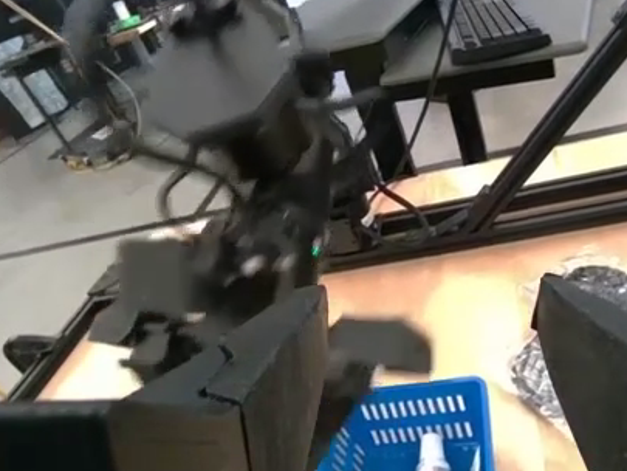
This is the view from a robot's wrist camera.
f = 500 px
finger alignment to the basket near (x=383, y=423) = left: 1.1 cm, then down: 21.5 cm
